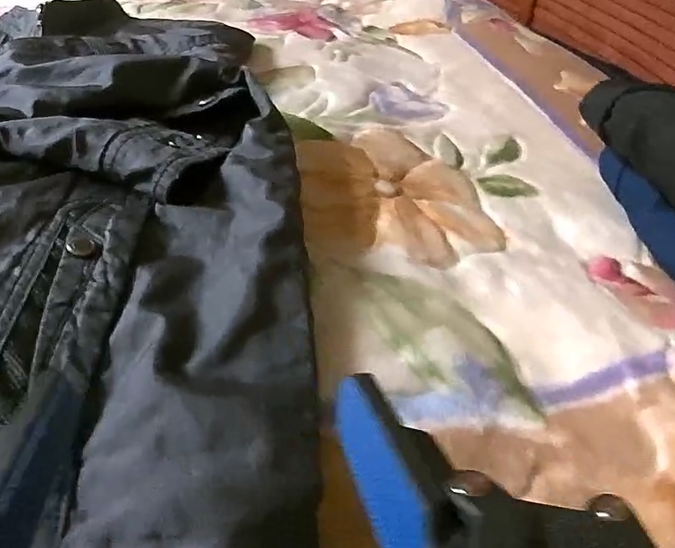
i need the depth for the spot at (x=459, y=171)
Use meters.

0.385 m

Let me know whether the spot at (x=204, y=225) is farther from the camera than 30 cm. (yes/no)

no

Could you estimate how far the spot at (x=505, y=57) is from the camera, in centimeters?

57.1 cm

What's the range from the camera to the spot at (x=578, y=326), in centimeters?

25.8 cm

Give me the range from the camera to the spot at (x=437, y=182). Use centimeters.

36.5 cm

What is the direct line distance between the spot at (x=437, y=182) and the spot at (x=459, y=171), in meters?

0.033 m

